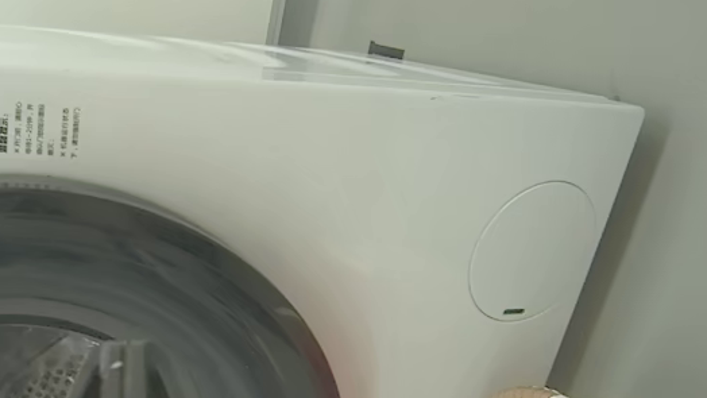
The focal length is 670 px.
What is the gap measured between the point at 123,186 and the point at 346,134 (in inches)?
6.03

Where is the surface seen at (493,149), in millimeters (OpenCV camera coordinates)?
(93, -32, 529)

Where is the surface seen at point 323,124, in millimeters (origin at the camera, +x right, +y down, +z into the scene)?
(-22, -48, 468)

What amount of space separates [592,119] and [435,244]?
0.467 ft

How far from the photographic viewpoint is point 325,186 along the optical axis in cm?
47.8

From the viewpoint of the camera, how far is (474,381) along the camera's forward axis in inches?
22.43

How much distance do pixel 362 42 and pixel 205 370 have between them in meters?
0.669

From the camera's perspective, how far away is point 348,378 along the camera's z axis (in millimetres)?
518

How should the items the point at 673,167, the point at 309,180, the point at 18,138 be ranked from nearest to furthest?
1. the point at 18,138
2. the point at 309,180
3. the point at 673,167

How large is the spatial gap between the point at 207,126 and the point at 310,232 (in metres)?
0.105

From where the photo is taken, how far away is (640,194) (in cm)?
60.6

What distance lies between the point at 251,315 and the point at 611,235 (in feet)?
1.062

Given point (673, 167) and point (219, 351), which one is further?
point (673, 167)

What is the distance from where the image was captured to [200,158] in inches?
17.03

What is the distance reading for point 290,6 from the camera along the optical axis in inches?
41.87

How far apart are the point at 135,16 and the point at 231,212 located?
62.0 centimetres

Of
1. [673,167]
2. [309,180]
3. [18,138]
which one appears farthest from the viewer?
[673,167]

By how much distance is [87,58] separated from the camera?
43.1 centimetres

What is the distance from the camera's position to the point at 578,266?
1.919 feet

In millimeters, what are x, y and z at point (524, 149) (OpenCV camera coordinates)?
(115, -32, 540)

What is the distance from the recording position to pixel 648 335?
0.577 meters

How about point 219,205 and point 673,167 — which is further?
point 673,167

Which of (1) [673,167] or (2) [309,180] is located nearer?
(2) [309,180]
